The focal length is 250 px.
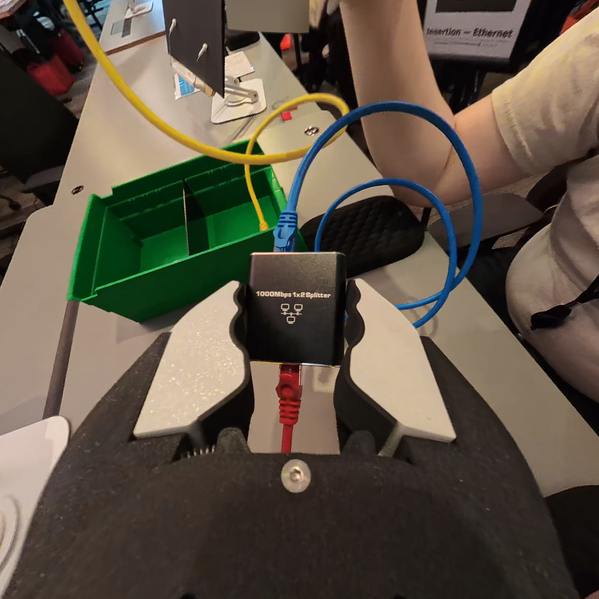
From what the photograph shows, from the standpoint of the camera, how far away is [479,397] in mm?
70

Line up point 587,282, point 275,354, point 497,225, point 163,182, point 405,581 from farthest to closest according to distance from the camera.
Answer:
point 497,225, point 163,182, point 587,282, point 275,354, point 405,581

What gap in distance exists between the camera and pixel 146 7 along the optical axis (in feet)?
4.98

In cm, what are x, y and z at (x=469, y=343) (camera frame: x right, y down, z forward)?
(20.0, 5.2, 29.6)

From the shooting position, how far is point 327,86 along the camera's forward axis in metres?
2.08

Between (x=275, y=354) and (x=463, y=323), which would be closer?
(x=275, y=354)

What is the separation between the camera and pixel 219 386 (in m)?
0.07

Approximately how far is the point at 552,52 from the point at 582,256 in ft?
0.71

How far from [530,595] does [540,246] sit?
48.3 cm

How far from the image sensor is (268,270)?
133 millimetres

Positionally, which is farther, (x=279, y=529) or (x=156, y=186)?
(x=156, y=186)

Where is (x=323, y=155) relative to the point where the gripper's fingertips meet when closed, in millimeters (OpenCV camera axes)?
(51, -290, 377)

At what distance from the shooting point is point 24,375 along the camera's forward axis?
37.7 cm

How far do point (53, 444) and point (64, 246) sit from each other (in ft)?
1.29

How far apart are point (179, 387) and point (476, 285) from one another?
542 mm

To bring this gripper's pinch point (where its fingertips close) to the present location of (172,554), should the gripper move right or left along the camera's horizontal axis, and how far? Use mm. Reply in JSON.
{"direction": "left", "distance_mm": 19}

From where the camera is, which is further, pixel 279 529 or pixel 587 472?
pixel 587 472

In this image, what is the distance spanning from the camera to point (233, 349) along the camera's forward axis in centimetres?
8.3

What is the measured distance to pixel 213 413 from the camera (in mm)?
64

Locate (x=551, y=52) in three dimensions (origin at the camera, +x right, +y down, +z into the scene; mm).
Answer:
(242, -237, 241)

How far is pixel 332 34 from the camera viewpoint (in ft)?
3.22

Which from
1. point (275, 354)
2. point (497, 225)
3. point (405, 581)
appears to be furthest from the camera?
point (497, 225)

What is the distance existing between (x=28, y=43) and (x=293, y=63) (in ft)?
10.68

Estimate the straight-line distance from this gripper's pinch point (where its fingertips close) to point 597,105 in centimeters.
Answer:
33.1

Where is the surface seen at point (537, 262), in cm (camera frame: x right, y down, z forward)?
(35.1, -5.5, 37.0)

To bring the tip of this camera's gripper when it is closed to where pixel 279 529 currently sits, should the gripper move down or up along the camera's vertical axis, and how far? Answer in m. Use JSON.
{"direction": "down", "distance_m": 0.048}

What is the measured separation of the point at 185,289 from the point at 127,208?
0.700ft
